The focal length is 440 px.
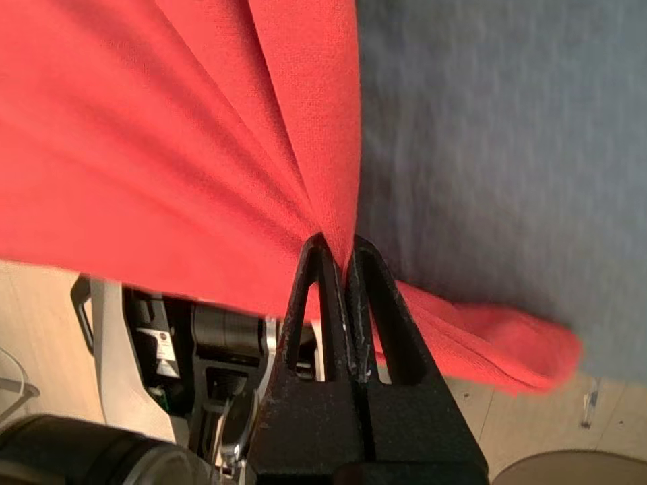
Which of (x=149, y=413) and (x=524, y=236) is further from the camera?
(x=149, y=413)

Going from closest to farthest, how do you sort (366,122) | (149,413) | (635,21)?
1. (635,21)
2. (366,122)
3. (149,413)

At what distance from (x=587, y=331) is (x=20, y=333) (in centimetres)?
148.7

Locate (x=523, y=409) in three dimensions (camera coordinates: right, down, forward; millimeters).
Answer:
(339, 286, 751)

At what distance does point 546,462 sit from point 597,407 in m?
0.15

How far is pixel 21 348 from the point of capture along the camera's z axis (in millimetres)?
1258

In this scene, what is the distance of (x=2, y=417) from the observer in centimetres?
138.6

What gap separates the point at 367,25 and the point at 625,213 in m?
0.09

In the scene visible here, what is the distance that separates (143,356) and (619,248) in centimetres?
77.3

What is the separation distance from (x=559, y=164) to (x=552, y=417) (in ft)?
2.49

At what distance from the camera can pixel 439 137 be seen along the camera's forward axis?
0.13m

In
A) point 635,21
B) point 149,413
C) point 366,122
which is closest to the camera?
point 635,21

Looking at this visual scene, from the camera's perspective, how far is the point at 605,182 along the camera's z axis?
4.78 inches

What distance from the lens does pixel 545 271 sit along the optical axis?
14.1 cm

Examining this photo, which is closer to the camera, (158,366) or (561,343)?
(561,343)

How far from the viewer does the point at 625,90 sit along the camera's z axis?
110 mm

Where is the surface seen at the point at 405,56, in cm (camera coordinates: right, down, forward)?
(2.2, -5.0, 11.9)

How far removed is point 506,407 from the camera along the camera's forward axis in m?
0.76

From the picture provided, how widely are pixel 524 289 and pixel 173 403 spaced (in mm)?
762

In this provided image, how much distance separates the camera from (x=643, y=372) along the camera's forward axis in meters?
0.16

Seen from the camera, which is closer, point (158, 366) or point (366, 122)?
point (366, 122)

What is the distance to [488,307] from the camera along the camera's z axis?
151 millimetres

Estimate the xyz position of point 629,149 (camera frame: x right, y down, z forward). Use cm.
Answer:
(8.0, -2.4, 11.6)
